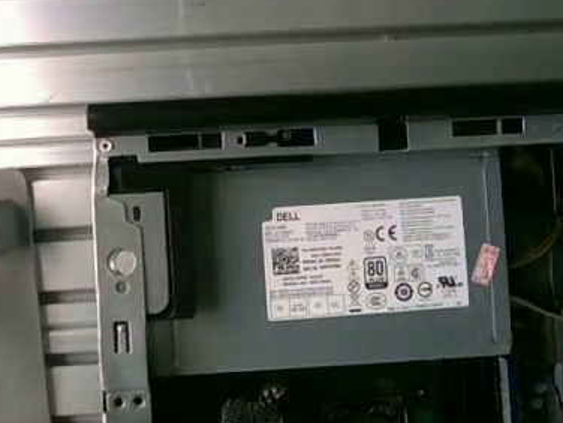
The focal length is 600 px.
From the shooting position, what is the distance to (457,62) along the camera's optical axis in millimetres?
399

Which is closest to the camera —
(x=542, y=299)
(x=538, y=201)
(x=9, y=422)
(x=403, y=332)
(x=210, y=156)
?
(x=210, y=156)

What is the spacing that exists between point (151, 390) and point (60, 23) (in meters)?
0.26

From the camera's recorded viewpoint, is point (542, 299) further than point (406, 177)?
Yes

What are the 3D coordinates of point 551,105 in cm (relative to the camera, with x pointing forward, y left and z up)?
(23.0, -10.0, 3.9)

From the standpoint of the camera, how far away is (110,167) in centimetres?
20.9

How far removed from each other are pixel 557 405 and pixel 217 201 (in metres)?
0.29

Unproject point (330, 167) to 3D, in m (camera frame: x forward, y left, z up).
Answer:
(0.229, -0.018, 0.017)

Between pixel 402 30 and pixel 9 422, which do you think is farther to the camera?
pixel 402 30

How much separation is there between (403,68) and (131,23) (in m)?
0.18

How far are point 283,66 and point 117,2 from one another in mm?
115

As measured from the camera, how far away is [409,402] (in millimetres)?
380

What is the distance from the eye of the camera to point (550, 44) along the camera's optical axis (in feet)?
1.33

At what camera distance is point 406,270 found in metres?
0.23

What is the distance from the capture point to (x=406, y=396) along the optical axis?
38.0 cm

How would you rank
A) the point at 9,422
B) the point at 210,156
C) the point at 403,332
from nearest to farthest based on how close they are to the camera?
1. the point at 210,156
2. the point at 403,332
3. the point at 9,422

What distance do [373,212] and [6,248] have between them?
24.2 cm

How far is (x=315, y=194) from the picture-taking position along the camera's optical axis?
22.9cm

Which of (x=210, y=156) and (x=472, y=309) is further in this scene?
(x=472, y=309)

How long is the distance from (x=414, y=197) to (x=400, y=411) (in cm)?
19.3

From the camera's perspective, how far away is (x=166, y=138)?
212 millimetres

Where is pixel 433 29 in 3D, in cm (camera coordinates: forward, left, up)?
(39.7, -9.9, 11.9)

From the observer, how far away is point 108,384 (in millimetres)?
205
